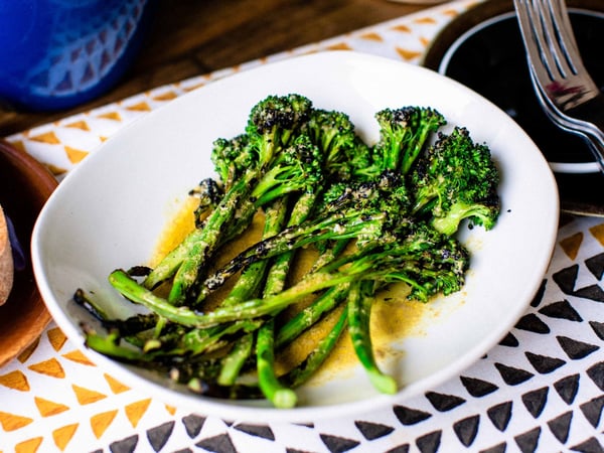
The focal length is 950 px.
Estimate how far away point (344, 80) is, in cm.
50.7
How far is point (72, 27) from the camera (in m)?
0.50
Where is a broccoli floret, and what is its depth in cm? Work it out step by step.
Pixel: (332, 224)
Endpoints: (203, 283), (407, 194)
Span in the image = sqrt((407 - 203)^2 + (283 - 194)^2) = 223 px
Physical span ≈ 10.2 cm
Depth = focal length * physical span / span in the image = 950 * 10.2 / 223 = 43.5 cm
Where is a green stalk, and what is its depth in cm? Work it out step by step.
Pixel: (364, 336)
Endpoints: (353, 283), (381, 392)
Span in the image = sqrt((381 - 353)^2 + (392 - 283)^2) = 113 px
Physical span ≈ 4.7 cm
Depth = focal length * physical span / span in the image = 950 * 4.7 / 113 = 39.5 cm
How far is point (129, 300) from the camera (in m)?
0.43
